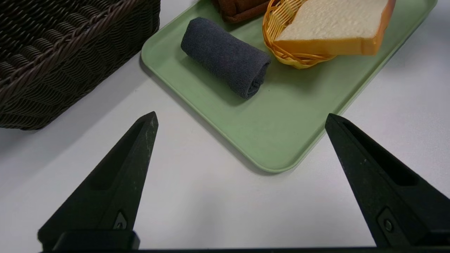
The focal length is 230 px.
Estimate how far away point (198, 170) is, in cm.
26.8
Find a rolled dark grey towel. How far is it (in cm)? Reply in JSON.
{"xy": [225, 56], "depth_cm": 26.6}
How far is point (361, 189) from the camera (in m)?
0.093
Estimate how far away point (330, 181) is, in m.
0.253
